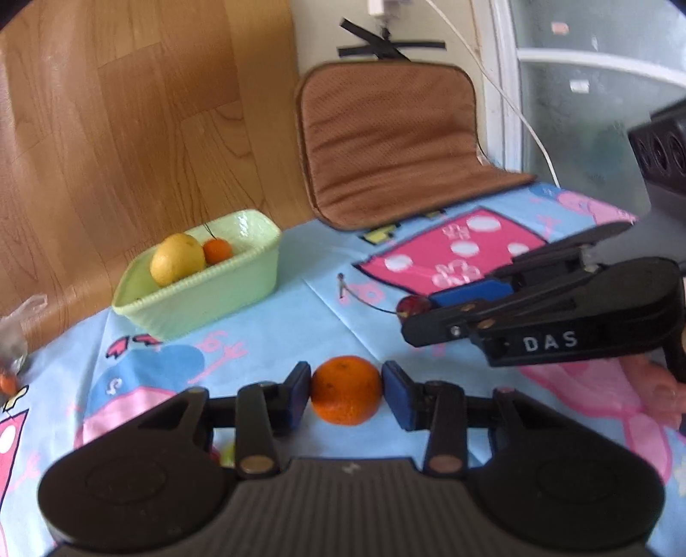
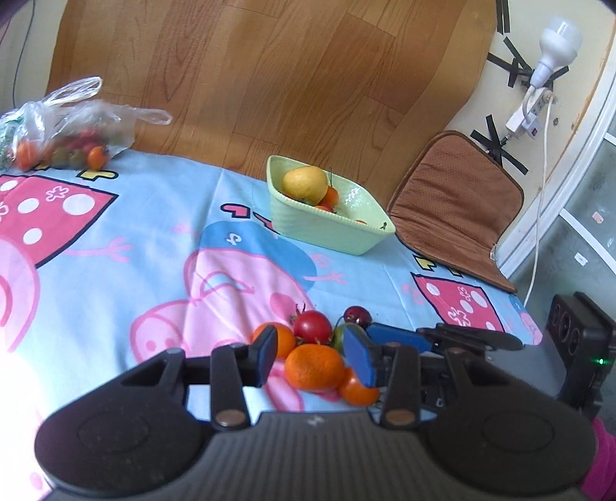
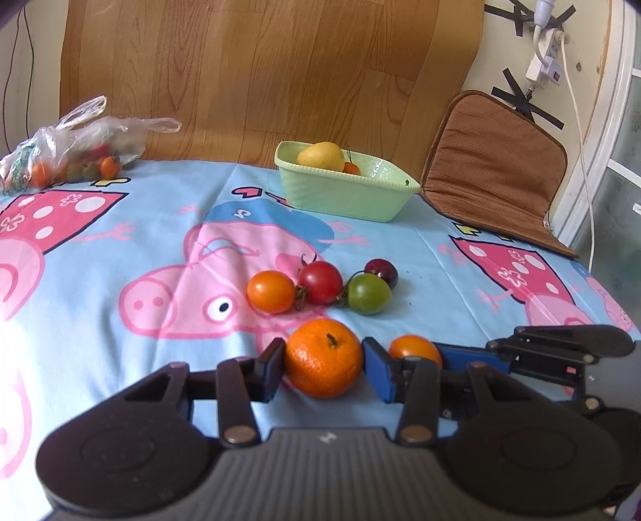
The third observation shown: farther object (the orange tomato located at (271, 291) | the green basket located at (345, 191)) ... The green basket.
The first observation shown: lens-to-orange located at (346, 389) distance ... 14 cm.
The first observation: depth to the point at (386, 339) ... 22 cm.
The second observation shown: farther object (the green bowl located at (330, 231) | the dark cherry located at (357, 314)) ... The green bowl.
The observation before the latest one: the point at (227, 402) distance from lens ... 7 cm.
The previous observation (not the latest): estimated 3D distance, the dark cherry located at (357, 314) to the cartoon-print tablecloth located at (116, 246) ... 23 cm.
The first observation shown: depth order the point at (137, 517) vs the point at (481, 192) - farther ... The point at (481, 192).
